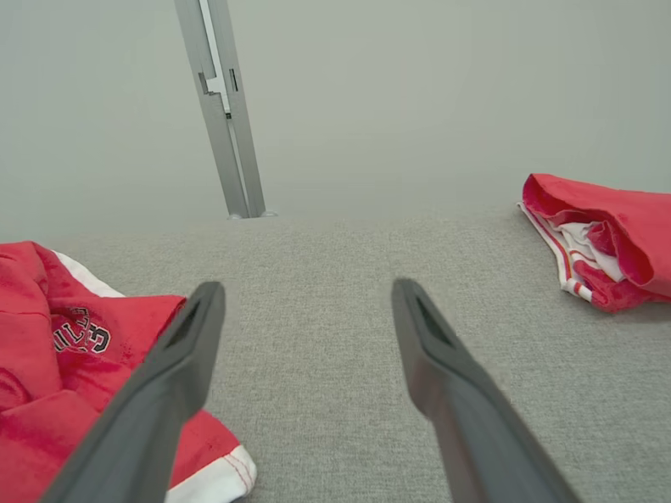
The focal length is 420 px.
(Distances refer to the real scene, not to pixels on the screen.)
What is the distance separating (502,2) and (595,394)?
0.608m

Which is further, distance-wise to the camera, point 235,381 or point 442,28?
point 442,28

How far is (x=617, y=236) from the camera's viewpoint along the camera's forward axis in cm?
30.0

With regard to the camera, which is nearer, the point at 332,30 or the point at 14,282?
the point at 14,282

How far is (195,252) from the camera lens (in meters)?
0.406

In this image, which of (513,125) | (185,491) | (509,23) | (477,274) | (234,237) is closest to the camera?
(185,491)

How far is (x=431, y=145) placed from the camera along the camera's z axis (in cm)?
74.3

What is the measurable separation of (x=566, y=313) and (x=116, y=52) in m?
0.744

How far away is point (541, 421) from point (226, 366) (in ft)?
0.593

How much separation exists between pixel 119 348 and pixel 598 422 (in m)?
0.279

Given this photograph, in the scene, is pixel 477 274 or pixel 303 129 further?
pixel 303 129

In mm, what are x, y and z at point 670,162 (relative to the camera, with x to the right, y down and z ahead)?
(566, -151, 755)

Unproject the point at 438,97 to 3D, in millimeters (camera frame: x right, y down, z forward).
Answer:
(166, -249, 704)

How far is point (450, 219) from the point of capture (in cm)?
43.3

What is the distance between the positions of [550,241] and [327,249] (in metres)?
0.186

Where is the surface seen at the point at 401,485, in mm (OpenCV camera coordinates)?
(31, 110, 197)

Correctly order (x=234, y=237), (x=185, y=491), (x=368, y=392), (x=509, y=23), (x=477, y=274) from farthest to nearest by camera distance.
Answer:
(x=509, y=23) → (x=234, y=237) → (x=477, y=274) → (x=368, y=392) → (x=185, y=491)

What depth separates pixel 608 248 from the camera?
0.313 meters

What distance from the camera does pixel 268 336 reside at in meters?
0.286

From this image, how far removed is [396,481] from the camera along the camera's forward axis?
0.199m

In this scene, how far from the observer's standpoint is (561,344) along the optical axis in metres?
0.265

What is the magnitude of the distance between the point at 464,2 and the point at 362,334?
57.7 centimetres

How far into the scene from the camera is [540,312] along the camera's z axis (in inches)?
11.48
